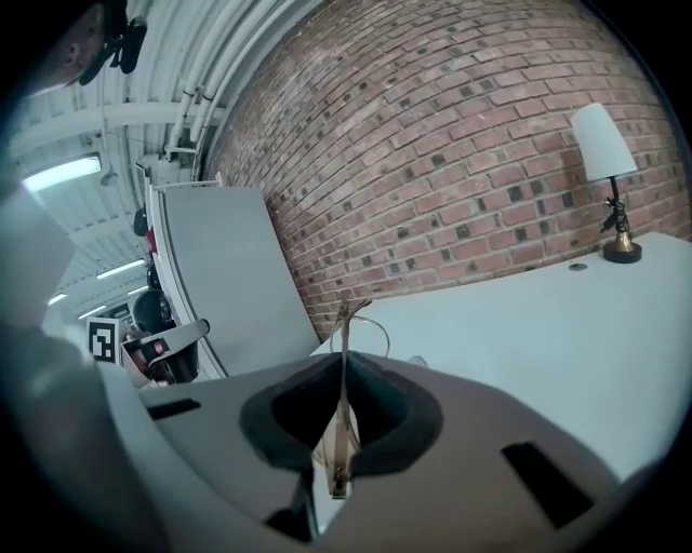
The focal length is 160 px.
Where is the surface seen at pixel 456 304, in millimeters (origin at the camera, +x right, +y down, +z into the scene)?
(299, 85, 391)

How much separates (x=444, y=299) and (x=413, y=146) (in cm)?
49.0

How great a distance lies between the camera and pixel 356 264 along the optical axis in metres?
0.679

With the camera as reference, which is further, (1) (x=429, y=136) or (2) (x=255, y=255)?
(2) (x=255, y=255)

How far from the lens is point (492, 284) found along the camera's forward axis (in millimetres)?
381

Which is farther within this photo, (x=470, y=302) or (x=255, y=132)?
(x=255, y=132)

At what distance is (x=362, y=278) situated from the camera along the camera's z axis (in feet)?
2.234

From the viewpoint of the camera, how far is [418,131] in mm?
393

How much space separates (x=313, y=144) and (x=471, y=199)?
660mm

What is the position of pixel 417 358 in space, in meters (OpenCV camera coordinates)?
(0.098, 0.117, 0.199)

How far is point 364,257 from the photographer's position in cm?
64.6

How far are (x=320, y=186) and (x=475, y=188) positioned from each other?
0.577 meters

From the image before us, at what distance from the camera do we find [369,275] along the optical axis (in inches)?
26.04

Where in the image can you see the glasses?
(341, 427)

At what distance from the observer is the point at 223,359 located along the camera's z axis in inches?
19.23

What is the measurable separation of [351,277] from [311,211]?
355mm

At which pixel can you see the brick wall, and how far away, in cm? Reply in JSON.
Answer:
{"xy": [434, 162], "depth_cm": 40.9}

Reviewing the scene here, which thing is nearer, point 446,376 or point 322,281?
point 446,376

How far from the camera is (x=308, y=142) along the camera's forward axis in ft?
1.997
